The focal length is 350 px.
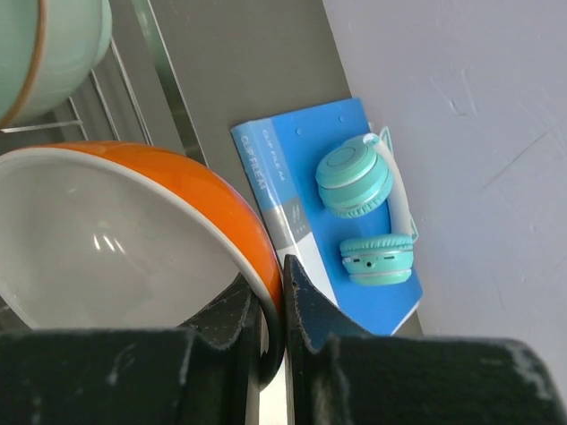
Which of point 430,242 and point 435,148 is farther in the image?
point 430,242

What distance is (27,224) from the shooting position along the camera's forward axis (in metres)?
0.139

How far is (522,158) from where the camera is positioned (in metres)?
0.424

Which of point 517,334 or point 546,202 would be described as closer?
point 546,202

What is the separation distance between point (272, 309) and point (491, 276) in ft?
1.598

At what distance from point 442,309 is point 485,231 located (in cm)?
14.9

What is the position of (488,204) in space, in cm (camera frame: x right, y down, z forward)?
(27.3, -1.1, 46.3)

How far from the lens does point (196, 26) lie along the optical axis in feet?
1.069

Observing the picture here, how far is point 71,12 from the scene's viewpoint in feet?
0.450

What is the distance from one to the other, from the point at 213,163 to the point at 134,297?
0.575 feet

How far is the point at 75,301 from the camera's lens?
0.513 ft

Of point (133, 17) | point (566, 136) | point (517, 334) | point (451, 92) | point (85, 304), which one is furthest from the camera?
point (517, 334)

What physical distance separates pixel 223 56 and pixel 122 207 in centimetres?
24.5

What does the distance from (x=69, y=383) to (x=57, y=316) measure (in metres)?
0.149

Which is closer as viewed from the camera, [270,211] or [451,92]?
[270,211]

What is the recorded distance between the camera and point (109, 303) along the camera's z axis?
0.527 feet

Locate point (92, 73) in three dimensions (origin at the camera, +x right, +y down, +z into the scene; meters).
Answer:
(-0.137, -0.099, 0.250)

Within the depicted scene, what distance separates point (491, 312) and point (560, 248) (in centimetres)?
13.4

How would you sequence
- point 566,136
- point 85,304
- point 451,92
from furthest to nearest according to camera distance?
point 451,92, point 566,136, point 85,304

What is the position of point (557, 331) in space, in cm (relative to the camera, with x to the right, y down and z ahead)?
(36.0, 15.7, 45.4)

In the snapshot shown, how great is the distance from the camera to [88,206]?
0.147 meters

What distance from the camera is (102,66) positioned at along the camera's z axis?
0.259 meters

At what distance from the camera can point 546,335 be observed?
464 mm
